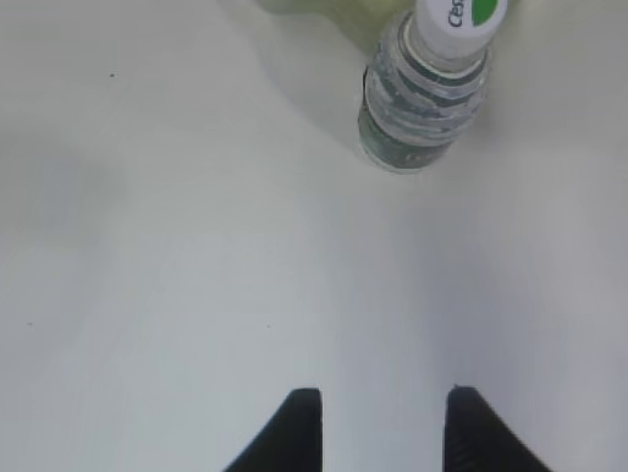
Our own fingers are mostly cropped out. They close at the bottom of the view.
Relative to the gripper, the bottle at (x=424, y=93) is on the right.
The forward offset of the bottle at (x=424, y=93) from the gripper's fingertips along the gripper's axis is 0.177 metres.
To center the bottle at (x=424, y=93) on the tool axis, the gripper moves 0.019 metres to the right and 0.055 metres up.
